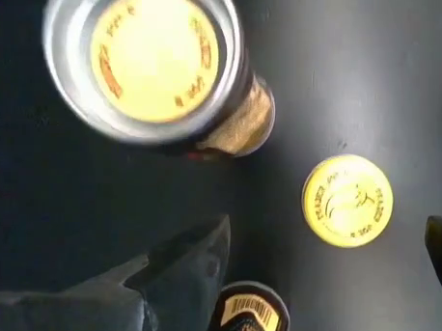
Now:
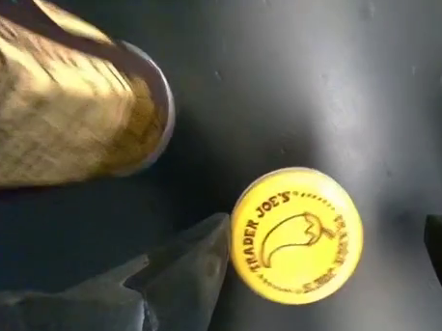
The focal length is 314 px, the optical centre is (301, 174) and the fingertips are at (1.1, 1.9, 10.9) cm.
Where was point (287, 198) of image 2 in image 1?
[344, 174]
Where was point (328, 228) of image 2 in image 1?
[371, 196]
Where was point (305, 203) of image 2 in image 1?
[356, 178]
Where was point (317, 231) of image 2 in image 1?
[363, 198]
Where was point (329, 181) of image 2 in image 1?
[371, 165]
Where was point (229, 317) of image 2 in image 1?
[293, 256]
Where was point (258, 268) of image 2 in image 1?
[322, 218]
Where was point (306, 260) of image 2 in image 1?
[353, 216]
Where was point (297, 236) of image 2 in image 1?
[349, 200]
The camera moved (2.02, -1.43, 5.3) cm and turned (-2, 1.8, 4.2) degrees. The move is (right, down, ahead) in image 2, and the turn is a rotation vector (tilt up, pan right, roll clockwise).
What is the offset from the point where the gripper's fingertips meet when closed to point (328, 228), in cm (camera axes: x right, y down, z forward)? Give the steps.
Same point in image 1: (371, 196)
Lens distortion: small
With the camera's turn undone = (371, 196) rotated by (2, -1.8, -4.2) degrees = (362, 180)
Parallax in y = 180 - 228 = -48 px
Pixels from centre = 180 - 174 = 6 px
Depth = (focal length * move down - pixels from centre * move ahead) / parallax = (314 * (-1.43) - 6 * 5.3) / (-48) = (-449.02 - 31.8) / (-48) = -480.82 / (-48) = 10.0 cm
Right of the camera = (x - centre x) * depth / focal length = (328 - 301) * 10.0 / 314 = 0.9 cm
Down from the camera = (y - centre y) * depth / focal length = (228 - 174) * 10.0 / 314 = 1.7 cm
Offset = (right, down, depth) - fingertips = (0.9, 1.7, 10.0) - (1.1, 1.9, 10.9) = (-0.2, -0.2, -0.9) cm
Between the fingers? yes
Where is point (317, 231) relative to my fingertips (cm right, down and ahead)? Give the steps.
Same point in image 1: (363, 198)
Lens distortion: small
With the camera's turn undone = (363, 198) rotated by (2, -1.8, -4.2) degrees = (354, 183)
Parallax in y = 183 - 231 = -48 px
Pixels from centre = 183 - 174 = 9 px
Depth = (focal length * move down - pixels from centre * move ahead) / parallax = (314 * (-1.43) - 9 * 5.3) / (-48) = (-449.02 - 47.7) / (-48) = -496.72 / (-48) = 10.3 cm
Right of the camera = (x - centre x) * depth / focal length = (317 - 301) * 10.3 / 314 = 0.5 cm
Down from the camera = (y - centre y) * depth / focal length = (231 - 174) * 10.3 / 314 = 1.9 cm
Offset = (right, down, depth) - fingertips = (0.5, 1.9, 10.3) - (1.1, 1.9, 10.9) = (-0.6, 0.0, -0.6) cm
Between the fingers? yes
